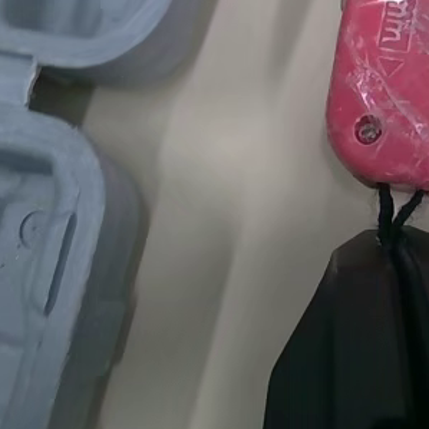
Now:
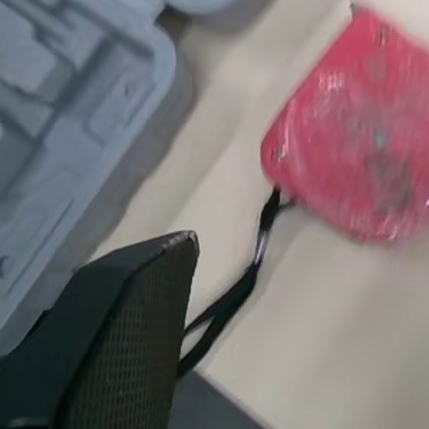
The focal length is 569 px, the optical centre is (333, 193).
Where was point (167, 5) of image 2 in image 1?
[41, 66]
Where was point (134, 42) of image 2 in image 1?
[5, 152]
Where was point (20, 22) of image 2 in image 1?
out of view
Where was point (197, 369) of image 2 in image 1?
out of view
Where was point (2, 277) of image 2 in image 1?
out of view
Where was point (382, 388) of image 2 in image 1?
out of view
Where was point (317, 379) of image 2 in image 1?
out of view
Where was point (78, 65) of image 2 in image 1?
out of view
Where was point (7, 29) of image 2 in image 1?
out of view
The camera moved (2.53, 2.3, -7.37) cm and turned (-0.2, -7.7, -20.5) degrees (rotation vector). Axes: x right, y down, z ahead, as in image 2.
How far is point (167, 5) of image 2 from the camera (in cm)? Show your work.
In image 1: (41, 66)
Lens distortion: small
Corrected for the turn = (41, 66) rotated by (0.2, 7.7, 20.5) degrees = (189, -6)
Shift in x = 189 - 167 = 22 px
Pixels from centre = 189 - 333 = -144 px
Depth = (focal length * move right - pixels from centre * move ahead) / shift = (569 * 2.53 - (-144) * (-7.37)) / 22 = (1439.57 - 1061.28) / 22 = 378.29 / 22 = 17.2 cm
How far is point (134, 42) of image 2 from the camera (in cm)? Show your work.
In image 1: (5, 152)
Lens distortion: small
Corrected for the turn = (5, 152) rotated by (0.2, 7.7, 20.5) degrees = (131, 60)
Shift in y = 60 - 42 = 18 px
Pixels from centre = 60 - 193 = -133 px
Depth = (focal length * move down - pixels from centre * move ahead) / shift = (569 * 2.3 - (-133) * (-7.37)) / 18 = (1308.7 - 980.21) / 18 = 328.49 / 18 = 18.2 cm
